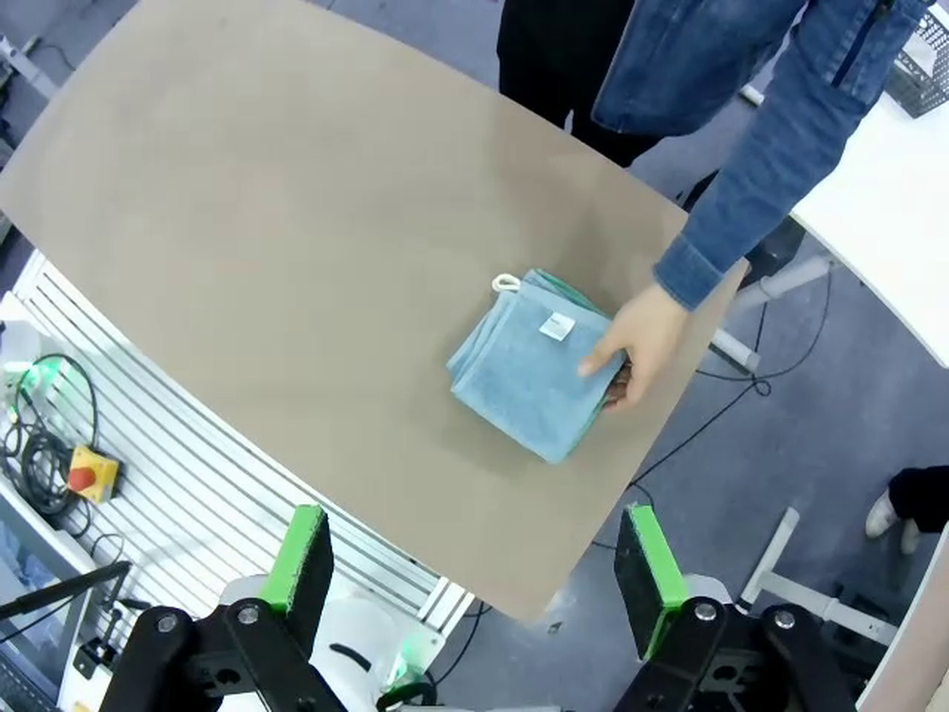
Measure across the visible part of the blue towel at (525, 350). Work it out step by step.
Physical size: about 17.8 cm
Edge pixels: (482, 319), (601, 405)
Size in pixels = sqrt((601 - 482)^2 + (405 - 319)^2) = 147 px
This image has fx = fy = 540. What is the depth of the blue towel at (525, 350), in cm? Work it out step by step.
Depth = focal length * physical size / size in pixels = 540 * 17.8 / 147 = 65.4 cm
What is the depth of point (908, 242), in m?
0.753
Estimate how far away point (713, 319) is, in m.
0.704
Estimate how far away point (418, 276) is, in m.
0.686
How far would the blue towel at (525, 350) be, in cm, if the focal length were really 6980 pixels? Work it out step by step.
Depth = focal length * physical size / size in pixels = 6980 * 17.8 / 147 = 845.2 cm
